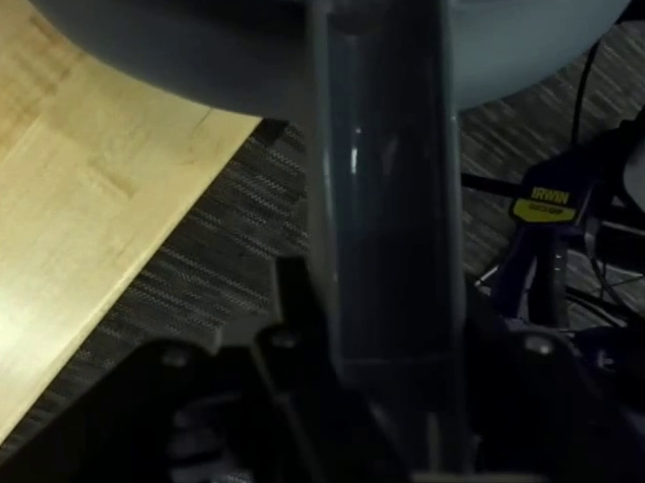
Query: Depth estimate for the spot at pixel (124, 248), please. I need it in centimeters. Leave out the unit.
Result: 30.5
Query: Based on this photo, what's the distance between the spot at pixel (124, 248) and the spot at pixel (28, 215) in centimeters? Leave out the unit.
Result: 4.3
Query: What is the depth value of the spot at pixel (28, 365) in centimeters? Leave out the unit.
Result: 29.8
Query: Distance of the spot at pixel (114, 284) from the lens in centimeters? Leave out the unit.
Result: 30.7
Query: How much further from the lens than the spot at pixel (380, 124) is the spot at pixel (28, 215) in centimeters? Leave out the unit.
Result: 14.0
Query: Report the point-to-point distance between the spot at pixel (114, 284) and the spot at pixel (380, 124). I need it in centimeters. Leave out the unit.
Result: 19.8
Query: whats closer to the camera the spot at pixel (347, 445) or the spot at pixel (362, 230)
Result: spot at pixel (347, 445)
